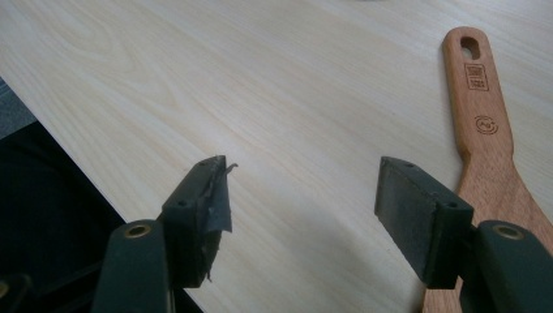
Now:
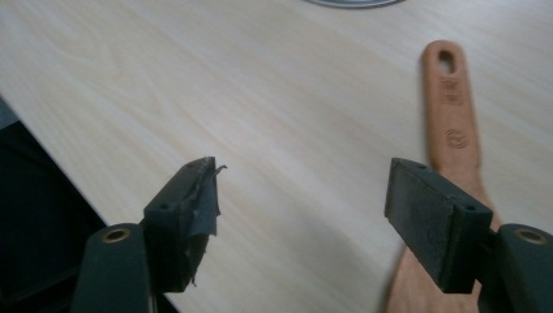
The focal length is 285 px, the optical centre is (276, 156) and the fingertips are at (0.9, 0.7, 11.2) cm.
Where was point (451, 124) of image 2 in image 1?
[479, 110]
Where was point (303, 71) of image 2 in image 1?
[320, 61]
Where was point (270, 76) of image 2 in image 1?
[286, 67]
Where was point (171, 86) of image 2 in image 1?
[185, 79]
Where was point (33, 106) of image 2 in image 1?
[46, 102]
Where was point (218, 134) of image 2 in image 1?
[235, 126]
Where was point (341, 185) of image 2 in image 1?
[365, 175]
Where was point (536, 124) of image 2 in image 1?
out of view
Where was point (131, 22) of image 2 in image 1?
[143, 18]
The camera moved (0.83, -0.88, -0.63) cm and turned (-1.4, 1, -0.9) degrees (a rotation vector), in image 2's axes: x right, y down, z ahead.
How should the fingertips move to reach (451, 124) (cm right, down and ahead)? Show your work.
Match in image 1: (479, 110)
Lens distortion: small
With the camera's turn undone = (479, 110) rotated by (1.4, -1, 0.9) degrees = (473, 107)
Parallax in x = 473 - 451 = 22 px
Pixels from centre = 473 - 276 = 197 px
Depth = (focal length × move right - pixels from centre × move ahead) / parallax = (285 × 0.83 - 197 × (-0.63)) / 22 = (236.55 - (-124.11)) / 22 = 360.66 / 22 = 16.4 cm
Right of the camera = (x - centre x) × depth / focal length = (451 - 276) × 16.4 / 285 = 10.1 cm
Down from the camera = (y - centre y) × depth / focal length = (124 - 156) × 16.4 / 285 = -1.8 cm
Offset = (right, down, depth) - fingertips = (10.1, -1.8, 16.4) - (0.9, 0.7, 11.2) = (9.2, -2.5, 5.2) cm
Would closing now pinch that exact spot? no
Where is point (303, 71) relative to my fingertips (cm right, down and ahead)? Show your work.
Match in image 1: (320, 61)
Lens distortion: small
With the camera's turn undone = (320, 61) rotated by (1.4, -1, 0.9) degrees = (317, 54)
Parallax in y = 54 - 71 = -17 px
Pixels from centre = 54 - 156 = -102 px
Depth = (focal length × move down - pixels from centre × move ahead) / parallax = (285 × (-0.88) - (-102) × (-0.63)) / (-17) = (-250.8 - 64.26) / (-17) = -315.06 / (-17) = 18.5 cm
Right of the camera = (x - centre x) × depth / focal length = (303 - 276) × 18.5 / 285 = 1.8 cm
Down from the camera = (y - centre y) × depth / focal length = (71 - 156) × 18.5 / 285 = -5.5 cm
Offset = (right, down, depth) - fingertips = (1.8, -5.5, 18.5) - (0.9, 0.7, 11.2) = (0.9, -6.2, 7.3) cm
Would closing now pinch that exact spot? no
